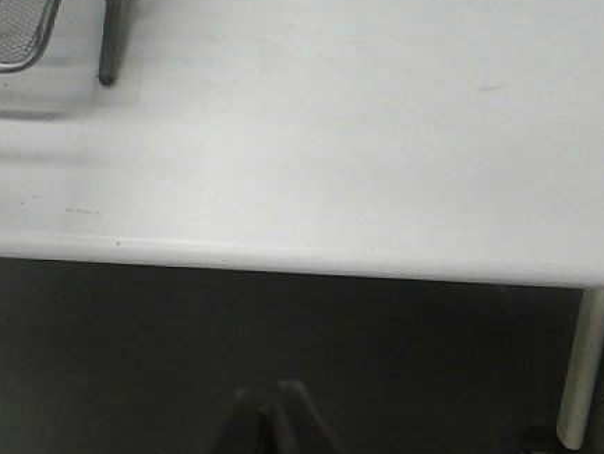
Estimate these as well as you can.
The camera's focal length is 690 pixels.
In this photo, does the point at (398, 214) lie less than 70 cm from the point the shot was taken from?
yes
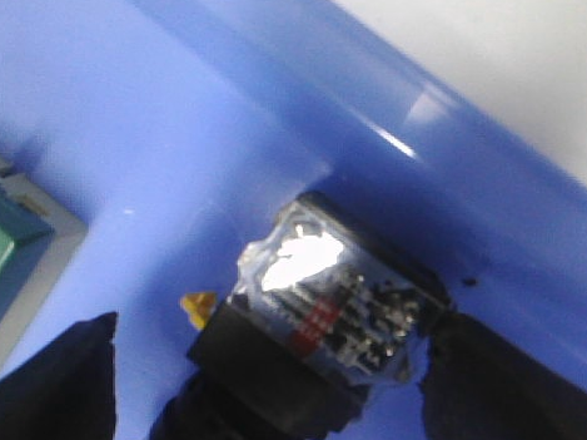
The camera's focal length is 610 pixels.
In this photo, does the point at (288, 420) lie less than 5 cm from the point the shot was taken from?
no
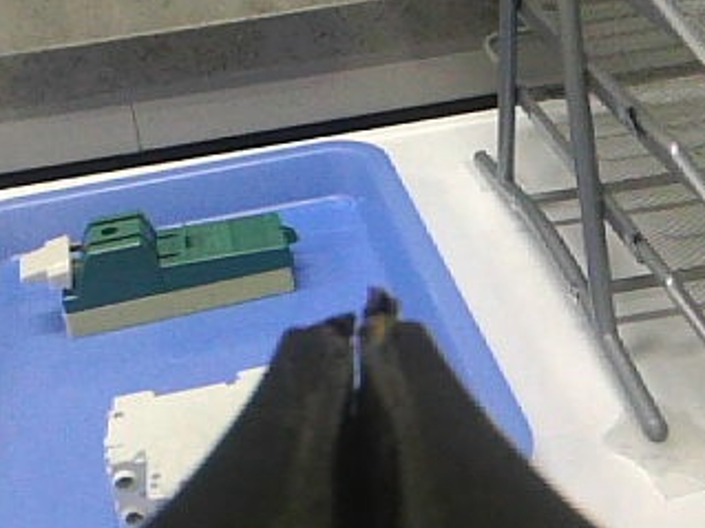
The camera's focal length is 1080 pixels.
In this photo, does the point at (434, 334) lie less than 96 cm from the point the shot was taken from?
yes
